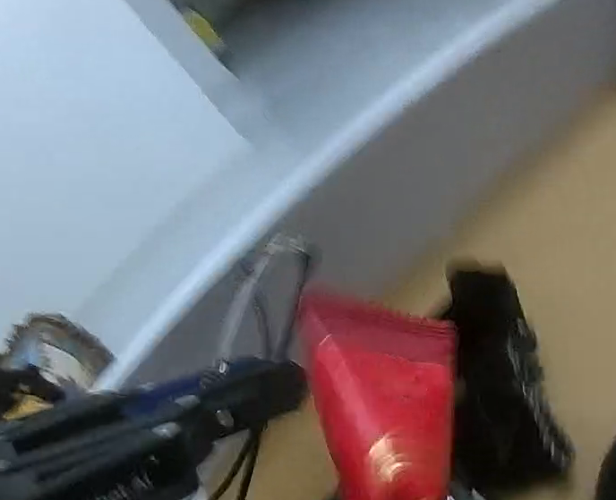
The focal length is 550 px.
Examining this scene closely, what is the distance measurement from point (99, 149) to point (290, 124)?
838mm

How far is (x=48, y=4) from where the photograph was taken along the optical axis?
5.888ft

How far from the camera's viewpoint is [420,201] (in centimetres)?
32.8

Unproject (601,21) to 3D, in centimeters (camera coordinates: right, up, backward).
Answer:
(20.6, 18.9, -35.0)

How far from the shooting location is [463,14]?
94.65 inches

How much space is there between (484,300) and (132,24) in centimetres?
214.2

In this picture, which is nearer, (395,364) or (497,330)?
(395,364)

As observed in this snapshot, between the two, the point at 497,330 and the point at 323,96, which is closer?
the point at 497,330

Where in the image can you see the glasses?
(301, 282)

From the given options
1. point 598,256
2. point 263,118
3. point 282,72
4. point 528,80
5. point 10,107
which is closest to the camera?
point 598,256

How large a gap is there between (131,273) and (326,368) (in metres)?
2.31

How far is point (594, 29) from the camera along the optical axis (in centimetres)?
35.1

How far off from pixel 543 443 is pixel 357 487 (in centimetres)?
14.1

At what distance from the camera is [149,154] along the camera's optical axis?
221.1 centimetres

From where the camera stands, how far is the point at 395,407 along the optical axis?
11.3 cm

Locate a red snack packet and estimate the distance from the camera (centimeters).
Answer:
(381,420), 10.9 centimeters

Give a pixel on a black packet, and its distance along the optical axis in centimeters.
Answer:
[502,384], 21.1 centimeters

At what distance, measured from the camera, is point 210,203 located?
2296 mm

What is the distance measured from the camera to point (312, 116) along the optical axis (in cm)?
239.2

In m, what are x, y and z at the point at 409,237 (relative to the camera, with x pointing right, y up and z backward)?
(0.061, 0.009, -0.333)
